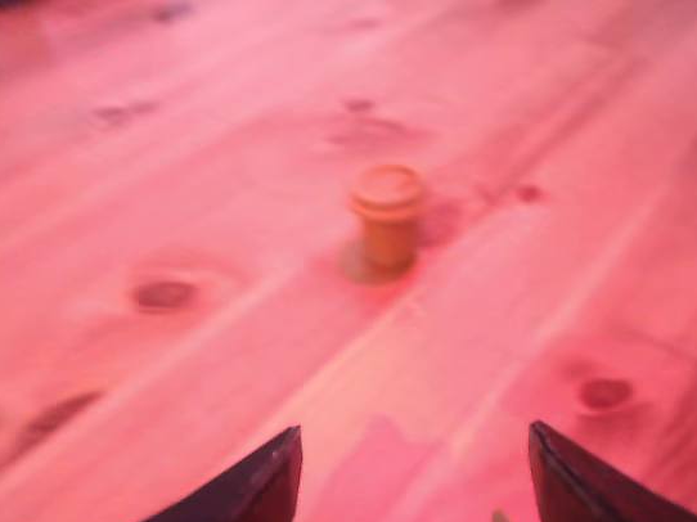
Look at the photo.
How wide is the orange coffee capsule at (x=389, y=229) where the fingers would close on it? No need to be exact. Write numbers in words.
Answer:
Two centimetres.
What's the distance from my viewpoint to the orange coffee capsule at (x=389, y=229)? No need to be exact. Write numbers in words.
Answer:
Twenty centimetres.
I'm curious how long the orange coffee capsule at (x=389, y=229) is. No need to be exact. Write numbers in words.
Answer:
Four centimetres.
How much distance separates the camera from the reddish-brown wooden table at (x=616, y=194)? No need to be exact. Write numbers in words.
Answer:
Twenty-four centimetres.
